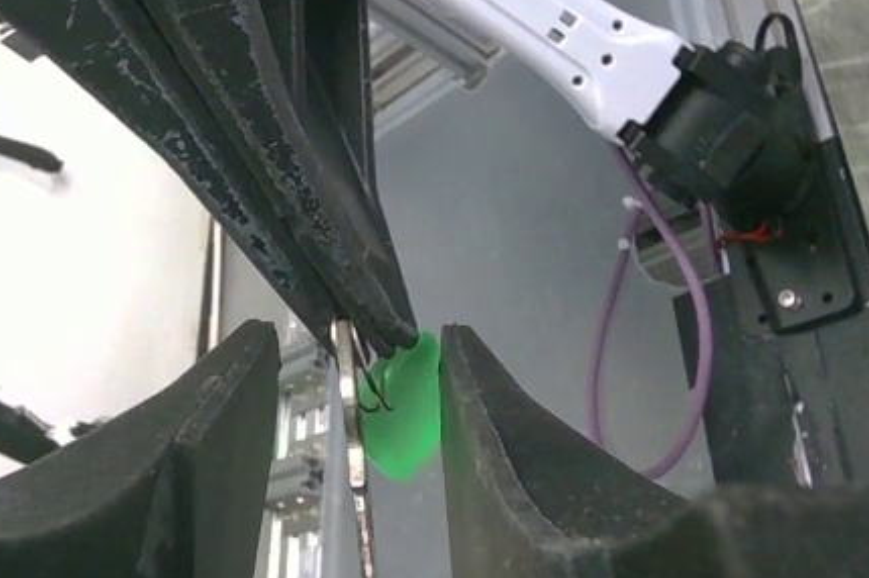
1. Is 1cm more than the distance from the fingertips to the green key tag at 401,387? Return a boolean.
false
